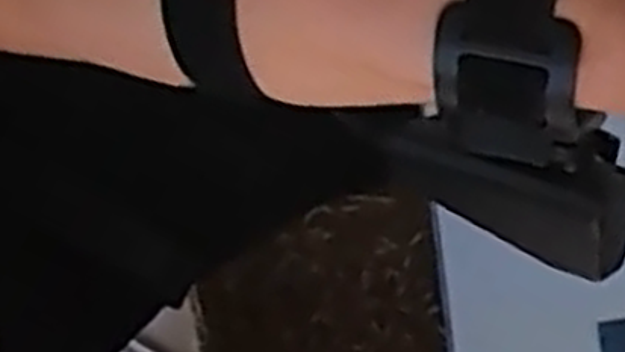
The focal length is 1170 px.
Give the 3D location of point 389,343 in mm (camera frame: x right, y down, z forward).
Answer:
(62, 135, 938)

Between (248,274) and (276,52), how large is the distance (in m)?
0.681

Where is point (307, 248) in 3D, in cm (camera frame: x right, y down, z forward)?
(-0.3, 6.0, 97.2)

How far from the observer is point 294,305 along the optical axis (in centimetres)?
95.6

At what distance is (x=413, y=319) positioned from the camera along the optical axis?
935mm

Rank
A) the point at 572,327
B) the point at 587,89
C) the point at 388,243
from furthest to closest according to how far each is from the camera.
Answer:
the point at 388,243 > the point at 572,327 > the point at 587,89

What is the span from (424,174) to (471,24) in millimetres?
62

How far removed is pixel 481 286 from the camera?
52.0cm

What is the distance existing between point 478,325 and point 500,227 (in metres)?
0.201

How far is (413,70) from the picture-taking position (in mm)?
293

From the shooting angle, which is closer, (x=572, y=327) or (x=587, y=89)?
(x=587, y=89)

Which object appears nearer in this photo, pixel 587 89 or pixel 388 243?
pixel 587 89

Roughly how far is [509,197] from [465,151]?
0.017 meters

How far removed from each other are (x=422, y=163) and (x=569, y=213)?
0.046 metres

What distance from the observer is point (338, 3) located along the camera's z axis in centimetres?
28.5

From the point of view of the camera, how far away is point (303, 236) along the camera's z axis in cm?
98.0

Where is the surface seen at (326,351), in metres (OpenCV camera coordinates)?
(0.011, 0.142, 0.943)

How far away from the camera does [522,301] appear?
518 mm

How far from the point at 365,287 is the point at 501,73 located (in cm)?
67.7

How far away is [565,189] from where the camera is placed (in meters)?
0.305

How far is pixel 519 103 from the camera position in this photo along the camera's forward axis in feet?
0.919

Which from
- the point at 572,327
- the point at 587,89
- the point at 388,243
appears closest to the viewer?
the point at 587,89
